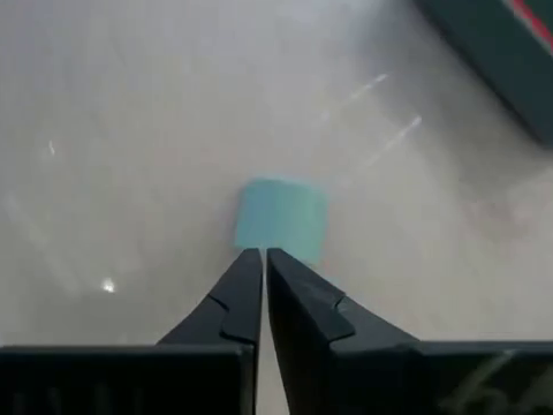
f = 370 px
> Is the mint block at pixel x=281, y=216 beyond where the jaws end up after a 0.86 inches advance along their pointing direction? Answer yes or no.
Yes.
